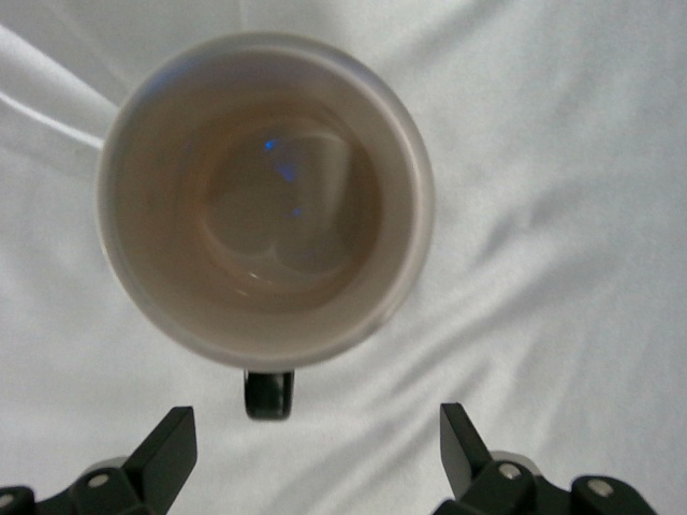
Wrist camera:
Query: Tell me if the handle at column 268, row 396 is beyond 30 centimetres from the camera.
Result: No
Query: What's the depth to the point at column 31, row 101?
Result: ~18.4 centimetres
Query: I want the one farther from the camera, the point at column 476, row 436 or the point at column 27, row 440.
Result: The point at column 27, row 440
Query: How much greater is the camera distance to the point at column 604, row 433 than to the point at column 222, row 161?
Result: ~4.3 centimetres
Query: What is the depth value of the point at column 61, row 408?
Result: ~20.2 centimetres
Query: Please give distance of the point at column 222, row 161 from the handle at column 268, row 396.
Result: ~10.5 centimetres
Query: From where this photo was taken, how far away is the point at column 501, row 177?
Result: ~20.7 centimetres
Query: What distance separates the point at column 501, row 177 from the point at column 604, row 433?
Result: ~15.7 centimetres
